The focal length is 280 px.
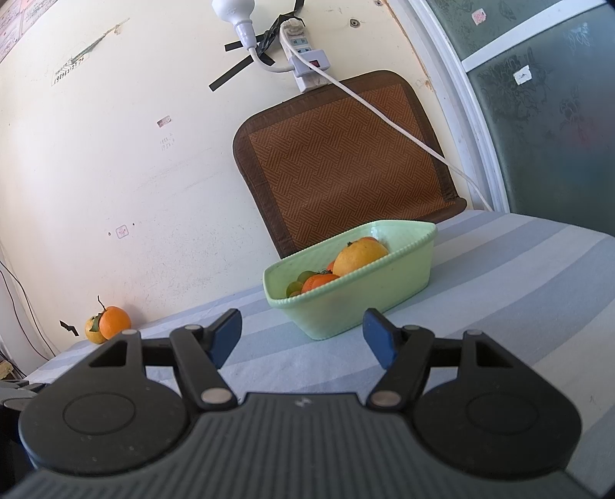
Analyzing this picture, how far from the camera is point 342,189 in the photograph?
1.700 feet

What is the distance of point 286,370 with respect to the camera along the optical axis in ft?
0.72

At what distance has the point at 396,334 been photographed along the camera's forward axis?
0.307ft

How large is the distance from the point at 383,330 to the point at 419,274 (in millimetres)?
159

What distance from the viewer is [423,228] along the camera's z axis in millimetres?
266

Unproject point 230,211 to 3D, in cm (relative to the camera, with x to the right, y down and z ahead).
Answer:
(-13.8, -6.7, 54.5)

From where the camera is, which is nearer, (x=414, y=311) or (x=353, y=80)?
(x=414, y=311)

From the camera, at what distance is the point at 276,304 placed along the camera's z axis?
0.23 metres

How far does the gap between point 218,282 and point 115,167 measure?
352 mm

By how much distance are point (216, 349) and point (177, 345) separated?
19 mm

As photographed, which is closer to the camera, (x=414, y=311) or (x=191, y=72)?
(x=414, y=311)

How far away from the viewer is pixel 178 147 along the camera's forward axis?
0.52 metres

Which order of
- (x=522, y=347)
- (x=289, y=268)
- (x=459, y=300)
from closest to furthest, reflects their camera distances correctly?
(x=522, y=347) < (x=459, y=300) < (x=289, y=268)

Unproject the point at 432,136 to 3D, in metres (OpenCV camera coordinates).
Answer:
(0.268, -0.221, 0.506)

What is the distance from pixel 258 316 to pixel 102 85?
0.64 meters

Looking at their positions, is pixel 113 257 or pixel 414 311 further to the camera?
pixel 113 257

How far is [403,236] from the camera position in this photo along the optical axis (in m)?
0.31

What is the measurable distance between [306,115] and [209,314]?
1.291 feet

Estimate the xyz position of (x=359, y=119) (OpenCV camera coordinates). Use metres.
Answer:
(0.110, -0.236, 0.489)

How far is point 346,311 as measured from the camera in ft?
0.76

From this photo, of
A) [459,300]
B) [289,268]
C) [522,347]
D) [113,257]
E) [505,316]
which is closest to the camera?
[522,347]

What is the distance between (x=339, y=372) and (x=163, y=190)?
1.665ft

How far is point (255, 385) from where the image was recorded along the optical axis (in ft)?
0.69
